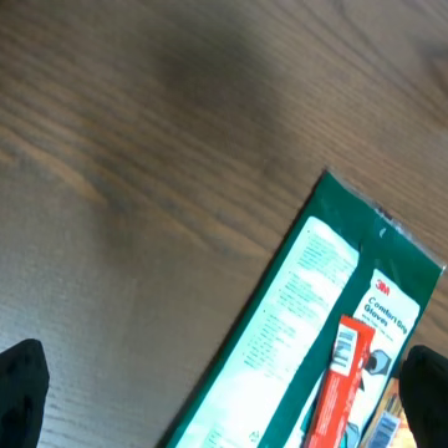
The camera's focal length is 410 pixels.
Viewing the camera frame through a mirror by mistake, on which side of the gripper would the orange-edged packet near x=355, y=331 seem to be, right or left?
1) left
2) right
1
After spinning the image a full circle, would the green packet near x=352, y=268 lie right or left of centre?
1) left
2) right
2
